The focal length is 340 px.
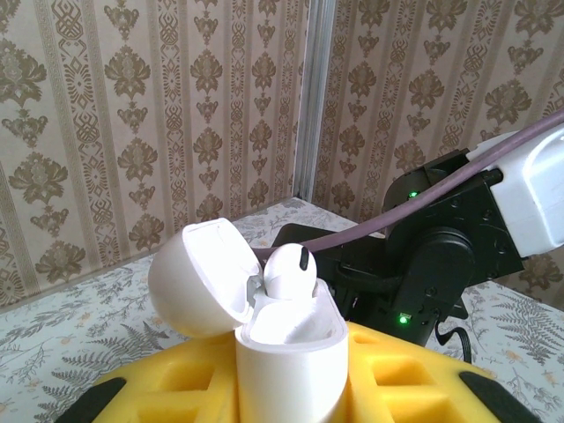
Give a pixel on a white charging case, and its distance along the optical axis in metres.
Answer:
(295, 352), 0.056 metres

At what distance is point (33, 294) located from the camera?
50.7 centimetres

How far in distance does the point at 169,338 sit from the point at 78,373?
10.3 centimetres

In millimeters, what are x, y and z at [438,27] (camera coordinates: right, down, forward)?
(274, -329, 607)

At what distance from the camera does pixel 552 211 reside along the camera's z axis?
0.173 metres

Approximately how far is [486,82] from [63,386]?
2.448 ft

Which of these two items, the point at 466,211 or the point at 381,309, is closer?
the point at 466,211

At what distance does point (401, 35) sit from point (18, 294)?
0.781 m

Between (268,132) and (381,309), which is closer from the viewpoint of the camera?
(381,309)

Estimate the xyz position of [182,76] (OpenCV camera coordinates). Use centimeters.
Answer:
(-17.1, -22.8, 57.3)

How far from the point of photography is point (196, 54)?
575mm

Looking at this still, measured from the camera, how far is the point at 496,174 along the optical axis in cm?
17.6

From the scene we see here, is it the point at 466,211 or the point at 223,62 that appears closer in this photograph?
the point at 466,211

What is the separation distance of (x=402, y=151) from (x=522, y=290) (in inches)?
13.69

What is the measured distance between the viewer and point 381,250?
0.786ft

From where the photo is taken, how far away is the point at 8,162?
436 millimetres

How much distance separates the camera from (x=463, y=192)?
17.8cm

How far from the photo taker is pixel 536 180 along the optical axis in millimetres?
170
